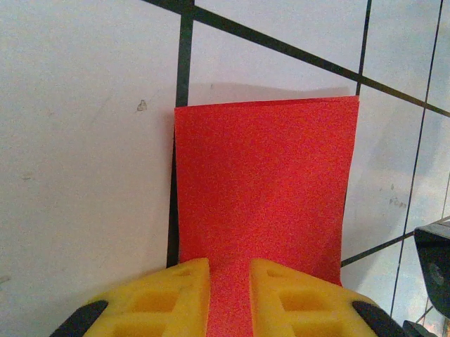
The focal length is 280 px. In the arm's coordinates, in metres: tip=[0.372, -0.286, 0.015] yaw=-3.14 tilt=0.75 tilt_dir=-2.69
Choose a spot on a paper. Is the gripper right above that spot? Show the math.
Paper: at (264, 182)
Spot straight below the gripper: (224, 269)
Error right in the image ≈ 0.017 m
Error up in the image ≈ 0.028 m
Image right, in the arm's axes = (cos(yaw), sin(yaw)) = (cos(-3.14), sin(-3.14)) = (-1.000, -0.002)
Image up, in the arm's axes = (-sin(yaw), cos(yaw)) = (0.002, -1.000)
Move = error right × image right + error up × image up = 0.017 × (-1.000, -0.002) + 0.028 × (0.002, -1.000) = (-0.017, -0.028) m
New position = tip + move = (0.372, -0.286) + (-0.017, -0.028) = (0.355, -0.314) m
Distance to move = √((-0.017)² + (-0.028)²) = 0.033 m
Lined up (within 0.02 m)? 0.033 ≥ 0.02, so no
